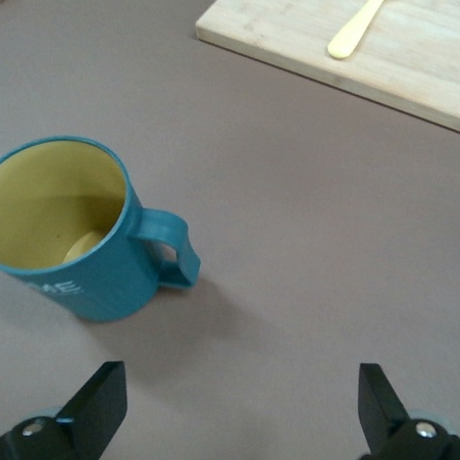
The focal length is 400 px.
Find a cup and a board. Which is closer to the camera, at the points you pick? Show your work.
Cup: pixel (60, 234), depth ≈ 27.0 cm
Board: pixel (448, 68), depth ≈ 35.7 cm
Depths: 27.0 < 35.7
Answer: cup
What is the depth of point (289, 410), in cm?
24.2
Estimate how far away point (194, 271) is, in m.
0.254
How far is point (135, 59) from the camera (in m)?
0.386
